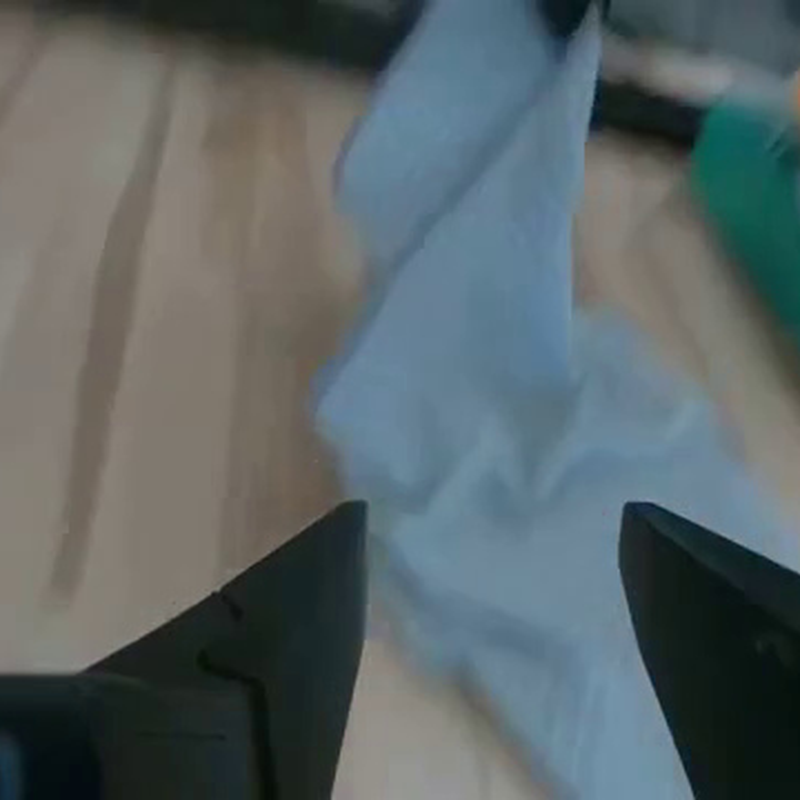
How far would the fingers have to move in a straight line to touch the cloth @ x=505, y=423?
1: 37.5 centimeters 2: 19.2 centimeters
=> 2
